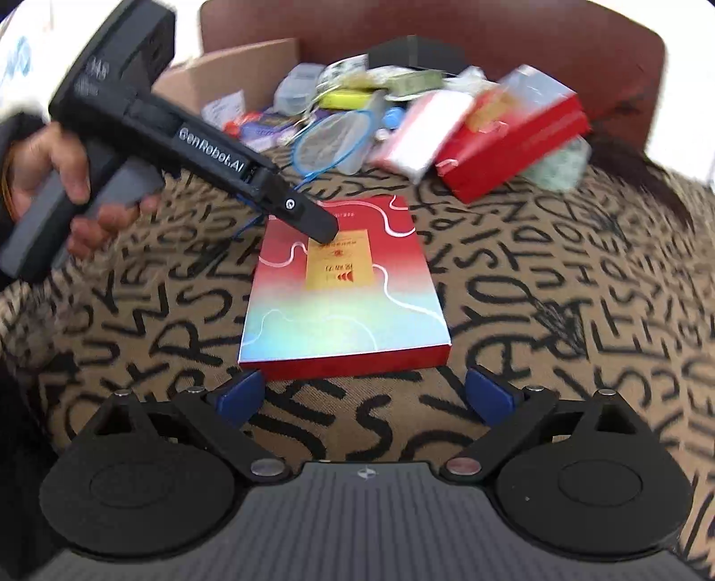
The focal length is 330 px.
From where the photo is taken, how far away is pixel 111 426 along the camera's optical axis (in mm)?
63

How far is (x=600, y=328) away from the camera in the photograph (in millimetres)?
172

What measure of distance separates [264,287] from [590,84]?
552mm

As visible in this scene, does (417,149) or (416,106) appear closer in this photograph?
(417,149)

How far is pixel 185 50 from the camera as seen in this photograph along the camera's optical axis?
0.52 metres

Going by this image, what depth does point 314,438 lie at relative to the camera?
13.5 cm

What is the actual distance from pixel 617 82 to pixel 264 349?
59.8 centimetres

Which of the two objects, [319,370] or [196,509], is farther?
[319,370]

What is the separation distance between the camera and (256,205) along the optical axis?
159 mm

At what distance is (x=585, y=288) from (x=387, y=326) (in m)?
0.15

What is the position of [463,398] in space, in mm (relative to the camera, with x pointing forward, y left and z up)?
(147, -46, -51)

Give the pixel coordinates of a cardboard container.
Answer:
[233,75]

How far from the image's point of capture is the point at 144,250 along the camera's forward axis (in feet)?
0.78

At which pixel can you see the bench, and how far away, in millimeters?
[558, 291], 196 millimeters

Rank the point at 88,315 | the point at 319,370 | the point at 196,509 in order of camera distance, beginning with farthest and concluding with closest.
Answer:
1. the point at 88,315
2. the point at 319,370
3. the point at 196,509

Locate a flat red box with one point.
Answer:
[344, 286]

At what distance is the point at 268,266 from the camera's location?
0.605 feet

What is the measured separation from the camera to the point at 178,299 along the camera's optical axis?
19.7cm

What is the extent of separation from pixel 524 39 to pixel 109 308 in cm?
60.3

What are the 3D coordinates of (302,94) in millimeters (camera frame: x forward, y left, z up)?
(358, 79, 241)
